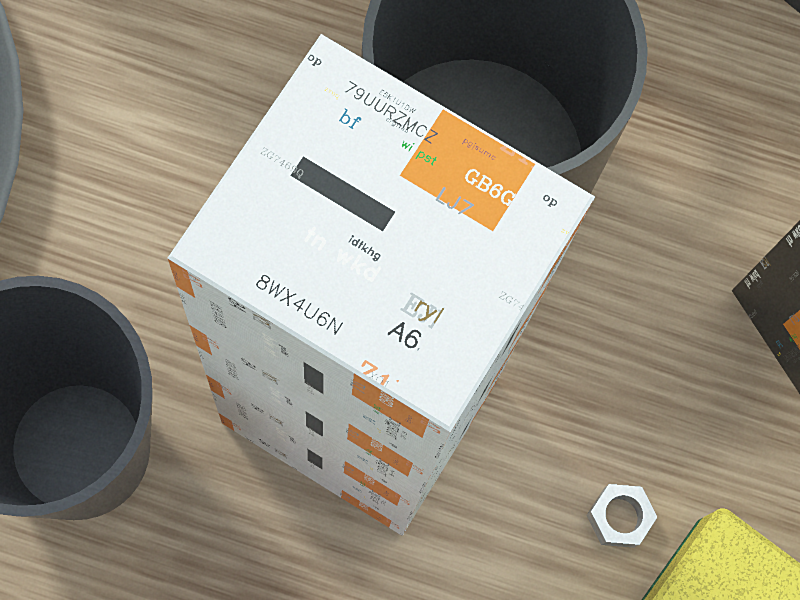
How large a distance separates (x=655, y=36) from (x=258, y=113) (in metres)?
0.148

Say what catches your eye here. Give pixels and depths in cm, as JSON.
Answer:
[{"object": "nut", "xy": [638, 504], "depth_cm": 54.3}]

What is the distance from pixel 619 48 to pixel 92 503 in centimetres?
21.0

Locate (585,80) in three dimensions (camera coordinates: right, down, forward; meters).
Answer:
(0.062, -0.074, 0.546)

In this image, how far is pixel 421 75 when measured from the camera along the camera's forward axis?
58.2cm

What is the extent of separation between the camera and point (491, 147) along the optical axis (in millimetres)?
361

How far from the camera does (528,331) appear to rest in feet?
1.851

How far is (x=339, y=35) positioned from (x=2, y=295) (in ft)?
0.594

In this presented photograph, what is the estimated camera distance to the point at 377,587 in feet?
1.771

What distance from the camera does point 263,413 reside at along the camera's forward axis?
0.475m

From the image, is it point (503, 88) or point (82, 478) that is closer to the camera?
point (82, 478)

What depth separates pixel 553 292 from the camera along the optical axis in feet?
1.864

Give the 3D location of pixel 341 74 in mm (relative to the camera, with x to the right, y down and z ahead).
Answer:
(-13, -51, 364)

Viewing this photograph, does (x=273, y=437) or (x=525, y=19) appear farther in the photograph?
(x=525, y=19)

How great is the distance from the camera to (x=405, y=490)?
452 millimetres

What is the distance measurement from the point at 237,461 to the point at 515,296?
0.218 metres

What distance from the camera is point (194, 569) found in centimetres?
53.9
